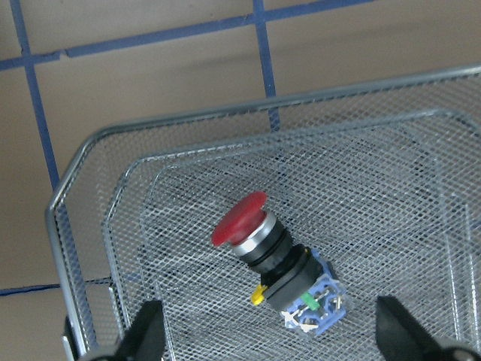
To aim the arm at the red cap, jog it zero inches to the left and one inch up.
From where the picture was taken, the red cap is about nine inches away.
